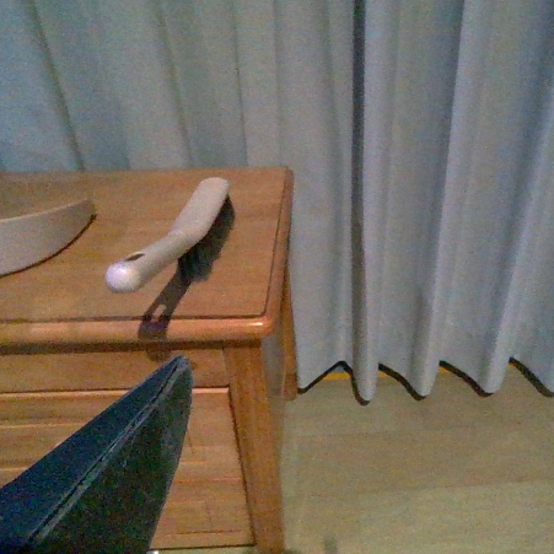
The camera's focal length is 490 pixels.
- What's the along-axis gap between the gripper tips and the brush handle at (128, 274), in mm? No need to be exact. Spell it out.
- two hundred twenty-one millimetres
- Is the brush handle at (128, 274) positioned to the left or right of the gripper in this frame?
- left
